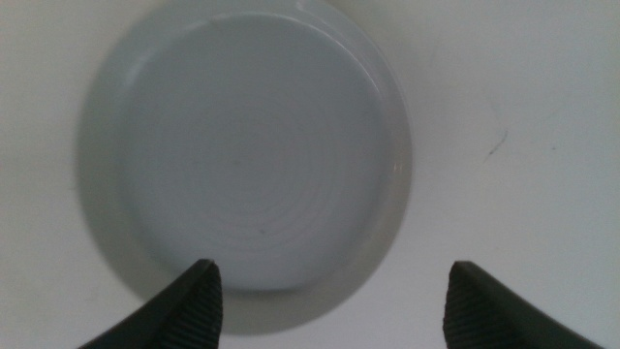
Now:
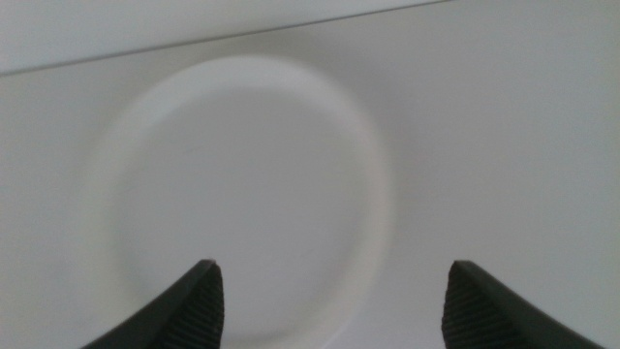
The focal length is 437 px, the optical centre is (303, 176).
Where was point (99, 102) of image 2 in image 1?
out of view
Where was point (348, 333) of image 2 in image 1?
out of view
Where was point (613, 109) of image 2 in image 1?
out of view
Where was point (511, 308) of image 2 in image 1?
on the gripper
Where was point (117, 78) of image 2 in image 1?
out of view
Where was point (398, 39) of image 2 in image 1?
out of view
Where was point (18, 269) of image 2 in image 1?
out of view
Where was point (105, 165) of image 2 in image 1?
out of view
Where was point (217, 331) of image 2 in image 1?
on the gripper
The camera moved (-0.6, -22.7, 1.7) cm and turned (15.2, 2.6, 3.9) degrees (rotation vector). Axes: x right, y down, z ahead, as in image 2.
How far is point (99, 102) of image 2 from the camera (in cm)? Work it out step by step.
Match in image 1: out of view, so can't triangulate
Depth by eye: about 30.5 cm
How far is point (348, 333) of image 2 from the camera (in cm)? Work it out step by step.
Match in image 1: out of view, so can't triangulate
Depth by eye: about 25.0 cm
